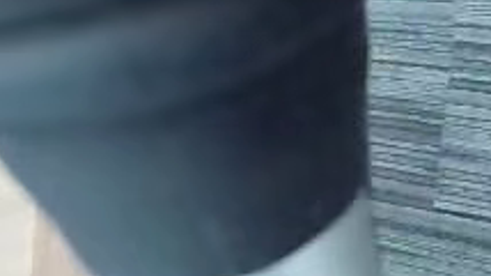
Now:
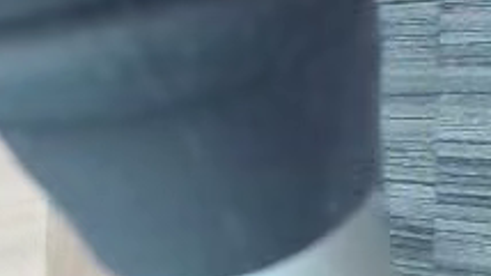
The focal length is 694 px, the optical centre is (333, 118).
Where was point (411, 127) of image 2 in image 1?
[429, 10]
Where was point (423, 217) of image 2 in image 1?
[433, 101]
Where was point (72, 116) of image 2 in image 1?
on the gripper
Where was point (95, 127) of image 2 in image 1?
on the gripper
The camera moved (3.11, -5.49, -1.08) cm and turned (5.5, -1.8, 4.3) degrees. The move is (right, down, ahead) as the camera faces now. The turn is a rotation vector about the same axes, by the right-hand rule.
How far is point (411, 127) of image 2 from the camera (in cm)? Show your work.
Same point in image 1: (429, 10)
Lens distortion: small
With the camera's turn undone = (429, 10) rotated by (-5.5, 1.8, -4.3) degrees = (444, 69)
Shift in y = 69 - 127 = -58 px
Pixels from centre = 69 - 118 = -49 px
Depth = (focal length * move down - pixels from centre * move ahead) / shift = (694 * (-5.49) - (-49) * (-1.08)) / (-58) = (-3810.06 - 52.92) / (-58) = -3862.98 / (-58) = 66.6 cm
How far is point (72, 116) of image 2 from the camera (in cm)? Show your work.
Same point in image 1: it moves with the camera, so can't triangulate
Depth ≈ 5.2 cm
